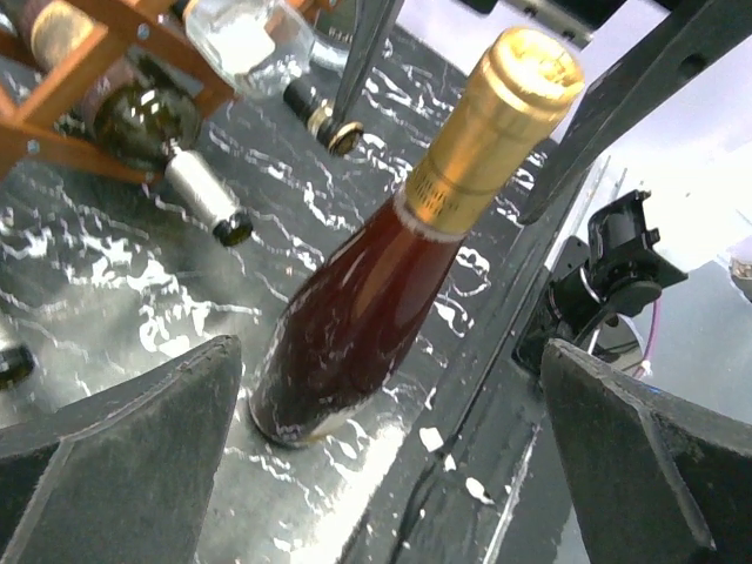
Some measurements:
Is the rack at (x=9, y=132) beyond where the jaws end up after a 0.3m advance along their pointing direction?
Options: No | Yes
No
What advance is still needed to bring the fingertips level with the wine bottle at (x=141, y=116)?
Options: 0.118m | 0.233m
0.233m
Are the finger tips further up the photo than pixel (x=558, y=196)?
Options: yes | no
no
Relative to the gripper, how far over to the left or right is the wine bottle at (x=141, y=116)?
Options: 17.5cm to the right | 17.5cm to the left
17.5cm to the left
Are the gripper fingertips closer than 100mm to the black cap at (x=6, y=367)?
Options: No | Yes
No
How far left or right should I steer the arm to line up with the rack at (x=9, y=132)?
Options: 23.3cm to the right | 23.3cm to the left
23.3cm to the left
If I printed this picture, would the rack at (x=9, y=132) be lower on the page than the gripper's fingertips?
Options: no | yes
no
